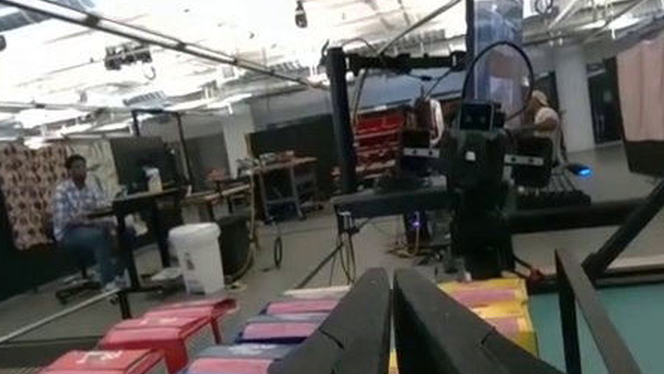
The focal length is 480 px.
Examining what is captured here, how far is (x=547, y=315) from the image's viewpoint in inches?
25.09

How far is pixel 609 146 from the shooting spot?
4389 mm

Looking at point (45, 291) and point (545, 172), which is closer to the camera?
point (545, 172)

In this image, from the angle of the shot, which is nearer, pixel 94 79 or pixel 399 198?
pixel 399 198

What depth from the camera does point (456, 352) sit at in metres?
0.066

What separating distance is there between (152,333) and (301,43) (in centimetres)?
463.8

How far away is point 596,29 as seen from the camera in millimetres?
4280

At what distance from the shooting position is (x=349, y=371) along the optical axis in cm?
6.1

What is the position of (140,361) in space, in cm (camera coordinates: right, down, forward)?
(-12.1, 11.0, 30.3)

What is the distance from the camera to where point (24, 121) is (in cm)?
499.4

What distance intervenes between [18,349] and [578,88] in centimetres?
509.7

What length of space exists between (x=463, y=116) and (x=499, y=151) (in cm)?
8.0

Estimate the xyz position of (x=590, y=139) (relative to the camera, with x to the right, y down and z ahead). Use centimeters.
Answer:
(240.6, -44.3, 441.5)

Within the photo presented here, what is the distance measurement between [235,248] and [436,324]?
4538 millimetres

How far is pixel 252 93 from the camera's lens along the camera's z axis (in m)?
5.090

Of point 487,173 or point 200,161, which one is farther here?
point 200,161

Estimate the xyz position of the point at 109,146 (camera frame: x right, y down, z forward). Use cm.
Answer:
(-192.9, -34.6, 424.9)

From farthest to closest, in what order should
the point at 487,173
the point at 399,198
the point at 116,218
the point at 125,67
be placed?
the point at 125,67, the point at 116,218, the point at 399,198, the point at 487,173

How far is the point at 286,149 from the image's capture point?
17.025 ft

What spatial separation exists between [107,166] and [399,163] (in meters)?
4.238

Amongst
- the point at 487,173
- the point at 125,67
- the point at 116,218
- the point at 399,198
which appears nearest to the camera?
the point at 487,173

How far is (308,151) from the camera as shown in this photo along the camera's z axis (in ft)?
17.057

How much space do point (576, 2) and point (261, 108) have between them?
10.321 feet
